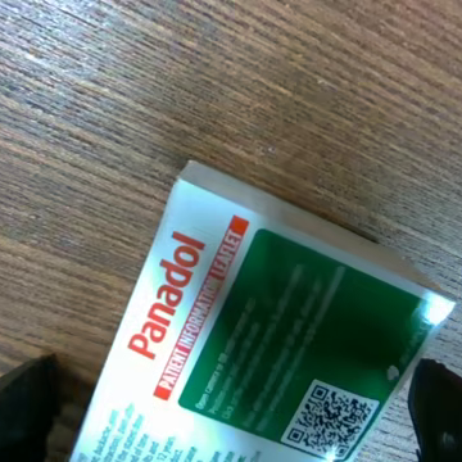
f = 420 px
gripper has to go right for the green square box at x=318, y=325? -> Yes.
